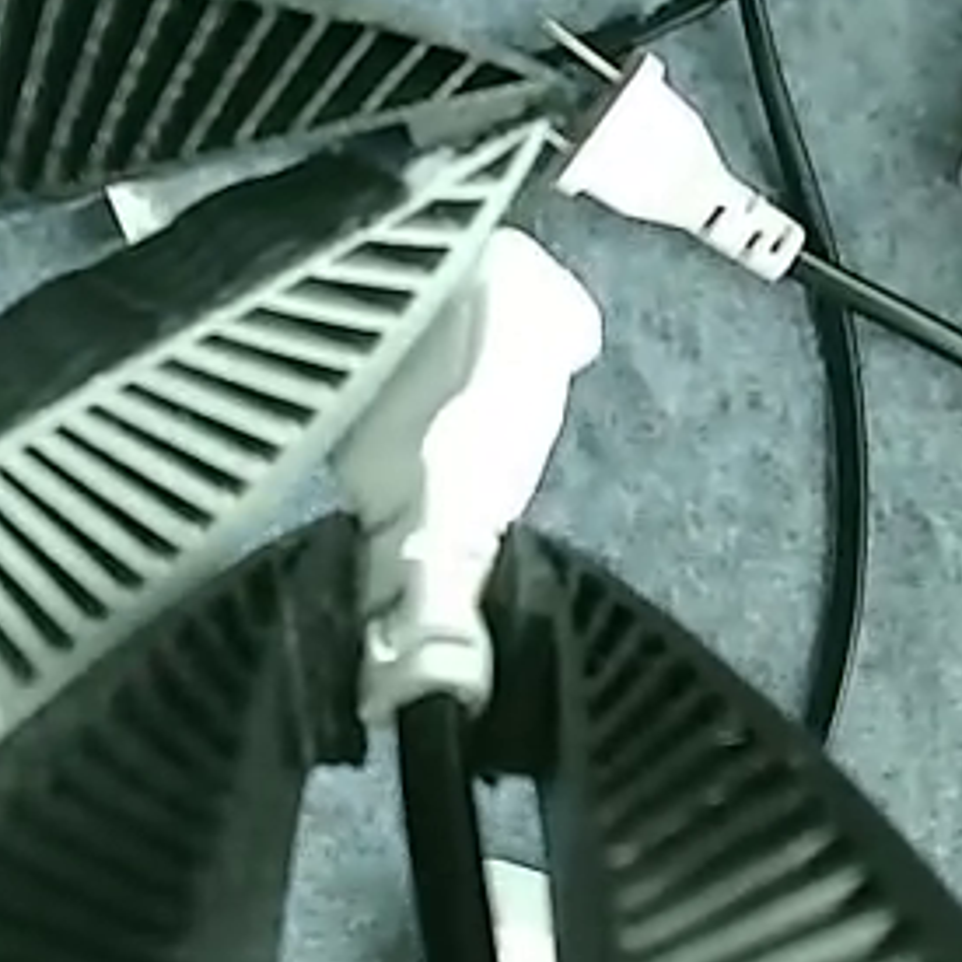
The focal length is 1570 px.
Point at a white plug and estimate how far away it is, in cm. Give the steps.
Pixel: (498, 334)
Endpoints: (363, 715), (525, 235)
Apparent span = sqrt((525 - 363)**2 + (715 - 235)**2) = 507 px
Real span ~ 4.0 cm
Depth = focal length * real span / apparent span = 1570 * 4.0 / 507 = 12.4 cm
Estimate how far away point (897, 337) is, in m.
0.251
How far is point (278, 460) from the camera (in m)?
0.122
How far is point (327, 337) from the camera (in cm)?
12.2
